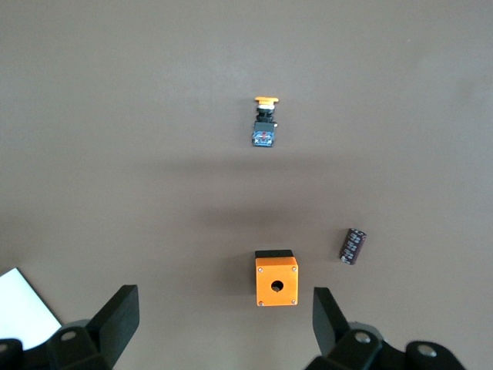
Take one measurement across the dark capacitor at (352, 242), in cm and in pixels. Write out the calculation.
Physical size ≈ 6.6 cm
Endpoints: (344, 262), (359, 229)
Size in the image = √((359 - 344)² + (262 - 229)²) = 36 px
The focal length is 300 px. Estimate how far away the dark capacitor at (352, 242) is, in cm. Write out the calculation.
Distance from the camera = focal length · physical size / size in the image = 300 · 6.6 / 36 = 55.0 cm
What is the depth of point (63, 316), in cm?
59.2
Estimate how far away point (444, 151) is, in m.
0.53
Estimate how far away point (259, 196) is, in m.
0.55
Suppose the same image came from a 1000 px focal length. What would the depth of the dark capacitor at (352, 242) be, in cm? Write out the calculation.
Distance from the camera = focal length · physical size / size in the image = 1000 · 6.6 / 36 = 183.3 cm
